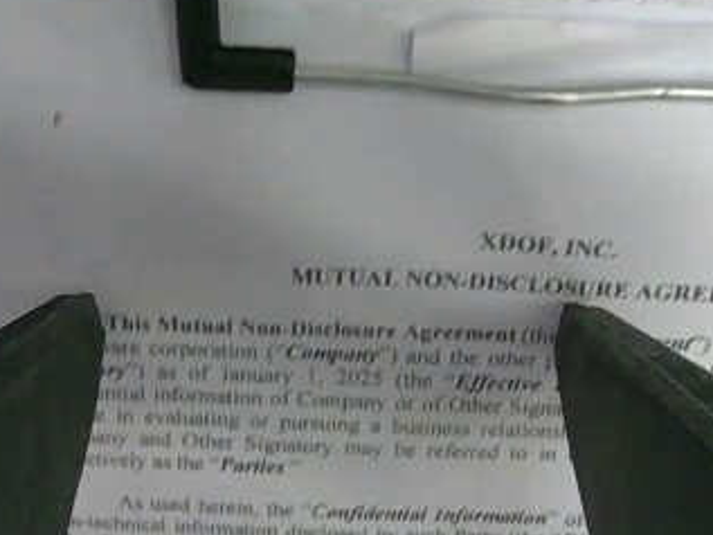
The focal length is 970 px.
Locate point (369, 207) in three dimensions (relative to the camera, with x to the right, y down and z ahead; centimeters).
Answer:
(0.2, -0.9, 14.4)

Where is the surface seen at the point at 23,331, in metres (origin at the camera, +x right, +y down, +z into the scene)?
(-0.043, 0.008, 0.127)

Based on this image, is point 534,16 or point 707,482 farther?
point 534,16

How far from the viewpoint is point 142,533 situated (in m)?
0.17

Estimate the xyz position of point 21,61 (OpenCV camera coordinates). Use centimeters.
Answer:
(-4.8, -3.0, 13.7)

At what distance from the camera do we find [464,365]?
0.15 metres

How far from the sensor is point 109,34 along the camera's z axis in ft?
0.44

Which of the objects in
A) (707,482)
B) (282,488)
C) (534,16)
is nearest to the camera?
(707,482)

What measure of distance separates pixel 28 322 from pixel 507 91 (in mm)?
73

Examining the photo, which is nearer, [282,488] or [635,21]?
[635,21]

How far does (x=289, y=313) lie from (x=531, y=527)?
5.6cm

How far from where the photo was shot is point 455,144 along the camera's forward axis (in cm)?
13.9

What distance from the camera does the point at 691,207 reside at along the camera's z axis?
142mm

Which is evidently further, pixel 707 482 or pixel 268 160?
pixel 268 160

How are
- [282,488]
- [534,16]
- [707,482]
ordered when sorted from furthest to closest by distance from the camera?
[282,488], [534,16], [707,482]

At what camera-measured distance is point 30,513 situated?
0.392 ft

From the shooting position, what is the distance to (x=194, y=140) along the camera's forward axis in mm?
141

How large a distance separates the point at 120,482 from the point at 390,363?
5.2 centimetres

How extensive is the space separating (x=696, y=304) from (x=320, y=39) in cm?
6.9

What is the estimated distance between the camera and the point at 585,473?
137 mm

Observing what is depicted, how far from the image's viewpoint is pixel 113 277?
15.1 cm

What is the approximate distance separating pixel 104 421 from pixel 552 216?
8.0cm

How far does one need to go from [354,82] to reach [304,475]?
0.07 meters
